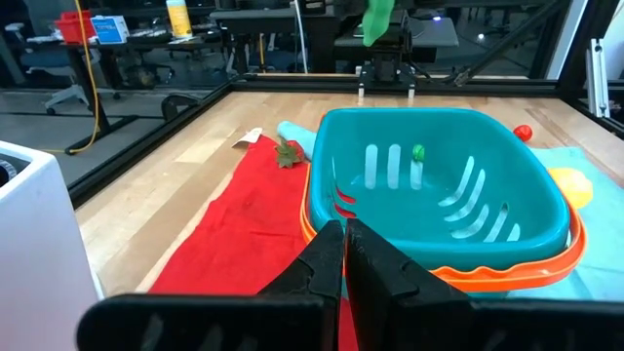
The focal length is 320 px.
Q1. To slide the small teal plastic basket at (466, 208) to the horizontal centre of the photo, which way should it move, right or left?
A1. left

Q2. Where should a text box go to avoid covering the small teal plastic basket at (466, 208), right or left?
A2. left

